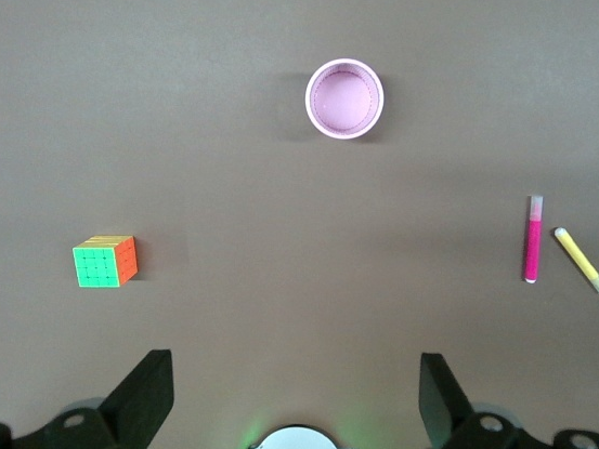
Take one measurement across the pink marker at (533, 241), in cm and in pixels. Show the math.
Actual size ≈ 13.0 cm
Edge pixels: (530, 283), (537, 196)
Size in pixels = √((537 - 530)² + (283 - 196)²) = 87 px
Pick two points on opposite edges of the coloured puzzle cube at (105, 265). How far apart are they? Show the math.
Actual size ≈ 7.5 cm
Edge pixels: (105, 236), (105, 287)
Size in pixels = 287 - 236 = 51 px
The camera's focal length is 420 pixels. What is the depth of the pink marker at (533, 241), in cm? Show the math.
Distance from the camera = focal length · actual size / size in pixels = 420 · 13.0 / 87 = 62.8 cm
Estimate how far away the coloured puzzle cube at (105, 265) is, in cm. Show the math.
Distance from the camera = focal length · actual size / size in pixels = 420 · 7.5 / 51 = 61.8 cm
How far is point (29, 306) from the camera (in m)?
0.67
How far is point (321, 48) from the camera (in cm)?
56.0
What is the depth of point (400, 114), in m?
0.58
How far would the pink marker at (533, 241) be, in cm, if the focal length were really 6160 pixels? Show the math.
Distance from the camera = focal length · actual size / size in pixels = 6160 · 13.0 / 87 = 920.5 cm
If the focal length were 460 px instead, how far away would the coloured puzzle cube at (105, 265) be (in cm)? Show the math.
Distance from the camera = focal length · actual size / size in pixels = 460 · 7.5 / 51 = 67.6 cm
